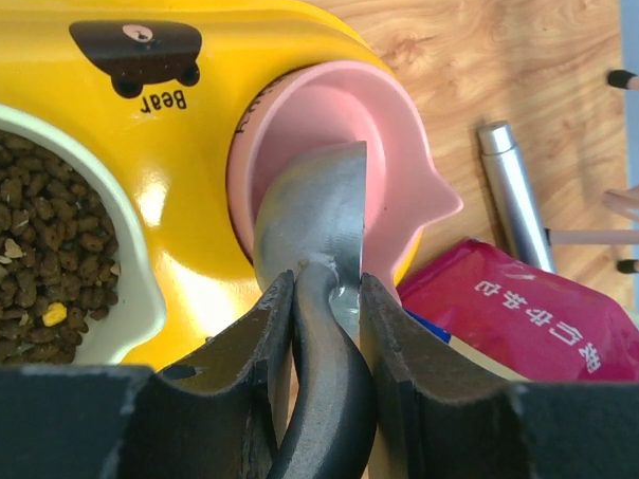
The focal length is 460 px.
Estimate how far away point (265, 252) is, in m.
0.164
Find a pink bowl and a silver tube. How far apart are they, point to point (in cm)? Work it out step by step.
Pink bowl: pixel (339, 102), depth ≈ 26.1 cm
Silver tube: pixel (500, 154), depth ≈ 37.6 cm
Difference across the image ≈ 13.5 cm
Depth difference = 37.6 - 26.1 = 11.5 cm
Distance = √(difference across the image² + depth difference²) = √(13.5² + 11.5²) = 17.7 cm
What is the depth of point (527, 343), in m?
0.269
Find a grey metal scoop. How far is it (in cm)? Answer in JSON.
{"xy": [307, 236], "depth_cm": 15.3}
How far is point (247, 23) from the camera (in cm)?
22.8
